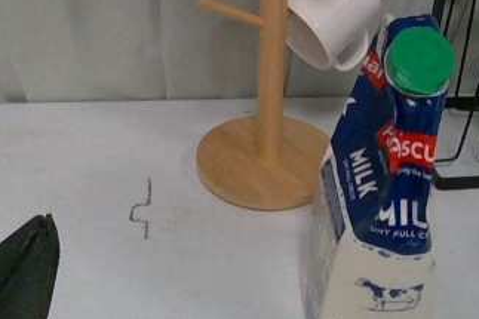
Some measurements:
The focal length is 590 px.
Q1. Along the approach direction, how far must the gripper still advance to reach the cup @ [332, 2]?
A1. That'd be 34.7 cm.

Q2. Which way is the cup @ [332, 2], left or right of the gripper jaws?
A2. Going by the photo, right.

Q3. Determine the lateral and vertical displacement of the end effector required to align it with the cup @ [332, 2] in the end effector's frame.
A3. It's 6.5 cm right and 9.4 cm down.

